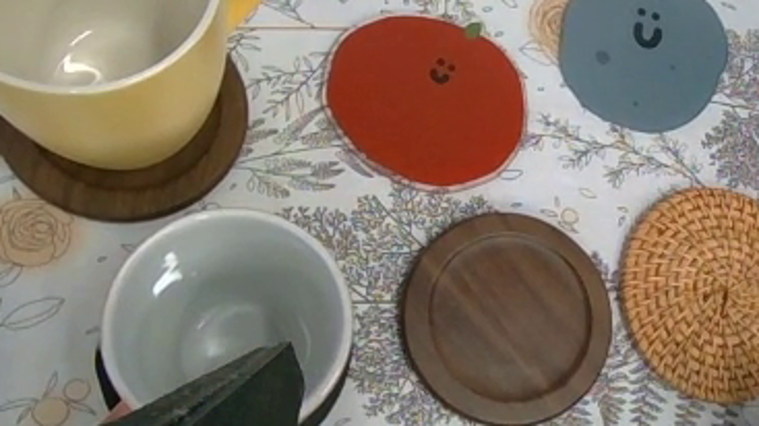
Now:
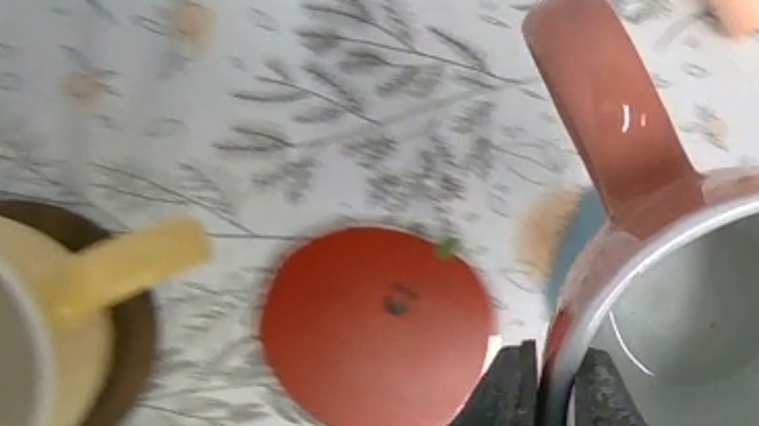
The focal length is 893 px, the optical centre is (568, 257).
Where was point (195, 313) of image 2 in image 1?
[274, 90]
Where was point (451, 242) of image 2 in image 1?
[476, 26]
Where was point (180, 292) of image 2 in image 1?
[262, 74]
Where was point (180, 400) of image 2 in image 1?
[270, 161]
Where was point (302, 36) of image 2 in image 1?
out of view
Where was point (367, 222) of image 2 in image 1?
[403, 13]
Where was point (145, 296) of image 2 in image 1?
[232, 72]
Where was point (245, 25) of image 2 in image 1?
out of view
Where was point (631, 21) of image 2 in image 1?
out of view
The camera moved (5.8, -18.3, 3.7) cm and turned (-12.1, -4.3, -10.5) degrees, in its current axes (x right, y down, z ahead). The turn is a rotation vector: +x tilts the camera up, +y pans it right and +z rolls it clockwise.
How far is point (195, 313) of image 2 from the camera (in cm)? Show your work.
Match in image 1: (274, 90)
Lens distortion: small
Without the rotation = (274, 90) rotated by (12.1, 4.3, 10.5) degrees = (383, -158)
Disparity in y = -158 - 313 = -471 px
Pixels from centre = -158 - 257 = -415 px
Depth = (focal length * move down - pixels from centre * move ahead) / disparity = (893 * (-18.3) - (-415) * 3.7) / (-471) = (-16341.9 - (-1535.5)) / (-471) = -14806.4 / (-471) = 31.4 cm
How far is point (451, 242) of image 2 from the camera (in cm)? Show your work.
Match in image 1: (476, 26)
Lens distortion: small
Without the rotation = (476, 26) rotated by (12.1, 4.3, 10.5) degrees = (604, -196)
Disparity in y = -196 - 242 = -438 px
Pixels from centre = -196 - 257 = -453 px
Depth = (focal length * move down - pixels from centre * move ahead) / disparity = (893 * (-18.3) - (-453) * 3.7) / (-438) = (-16341.9 - (-1676.1)) / (-438) = -14665.8 / (-438) = 33.5 cm
